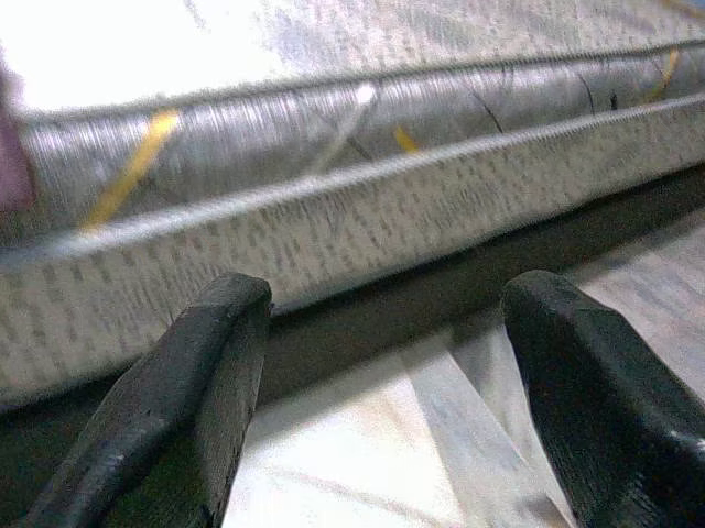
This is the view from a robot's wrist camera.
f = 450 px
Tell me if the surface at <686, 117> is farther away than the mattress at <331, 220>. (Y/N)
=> Y
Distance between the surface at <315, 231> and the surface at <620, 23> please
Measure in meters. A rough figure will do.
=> 0.46 meters
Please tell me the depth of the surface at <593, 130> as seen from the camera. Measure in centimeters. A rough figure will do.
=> 50 centimeters
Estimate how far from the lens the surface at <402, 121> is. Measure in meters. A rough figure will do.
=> 0.35 meters
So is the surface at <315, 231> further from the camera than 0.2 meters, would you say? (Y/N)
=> Y
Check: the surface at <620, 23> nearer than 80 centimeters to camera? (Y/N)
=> Y
